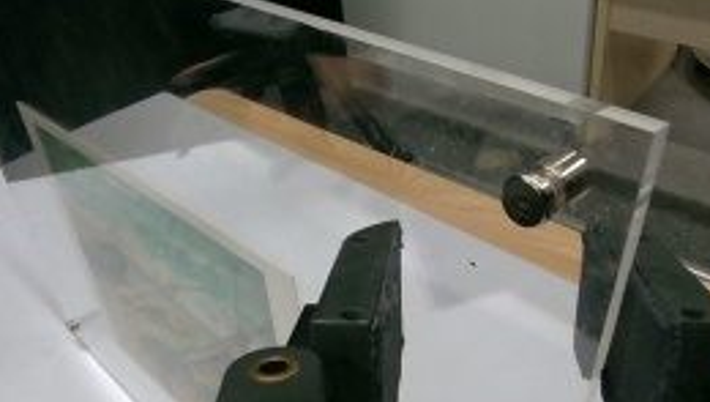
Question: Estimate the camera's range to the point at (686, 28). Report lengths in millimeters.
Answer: I'd say 1167 millimeters.

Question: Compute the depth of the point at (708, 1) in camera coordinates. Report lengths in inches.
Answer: I'd estimate 44 inches.

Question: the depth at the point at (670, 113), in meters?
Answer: It's about 1.54 meters away.

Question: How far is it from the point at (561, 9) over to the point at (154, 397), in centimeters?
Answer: About 127 centimeters.

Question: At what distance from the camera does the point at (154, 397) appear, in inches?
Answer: Around 13 inches.

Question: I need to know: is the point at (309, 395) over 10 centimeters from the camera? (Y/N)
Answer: N.

